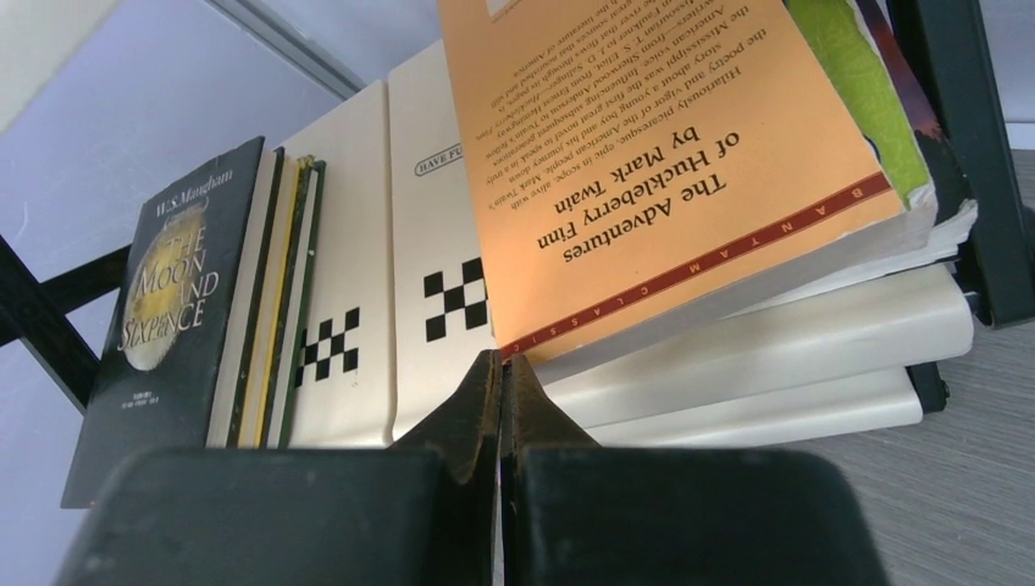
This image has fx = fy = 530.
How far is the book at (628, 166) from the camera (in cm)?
14.6
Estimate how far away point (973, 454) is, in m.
0.31
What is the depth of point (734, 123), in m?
0.13
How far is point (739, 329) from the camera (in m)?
0.18
